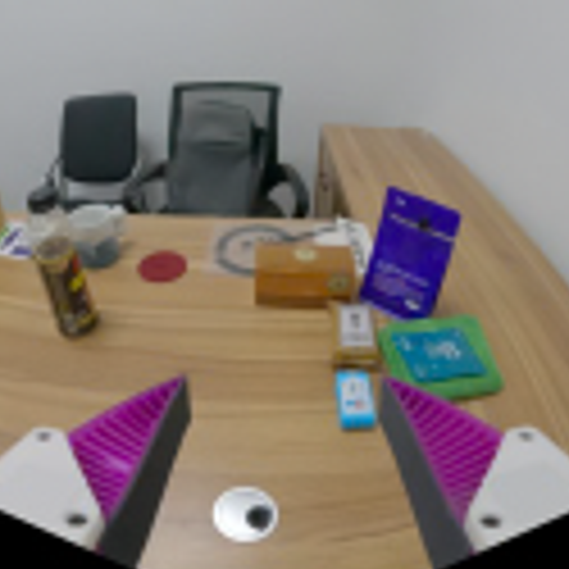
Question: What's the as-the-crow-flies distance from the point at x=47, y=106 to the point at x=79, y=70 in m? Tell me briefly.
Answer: About 0.28 metres, straight-line.

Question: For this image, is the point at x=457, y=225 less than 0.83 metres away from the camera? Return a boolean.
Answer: true

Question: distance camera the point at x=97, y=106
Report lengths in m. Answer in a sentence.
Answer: The camera is 1.44 metres from the point at x=97, y=106.

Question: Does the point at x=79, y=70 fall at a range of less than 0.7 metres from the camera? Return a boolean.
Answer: false

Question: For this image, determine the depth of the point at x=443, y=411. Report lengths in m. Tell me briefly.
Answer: 0.12 metres, roughly.

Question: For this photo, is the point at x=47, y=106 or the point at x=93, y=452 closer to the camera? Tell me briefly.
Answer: Should be the point at x=93, y=452.

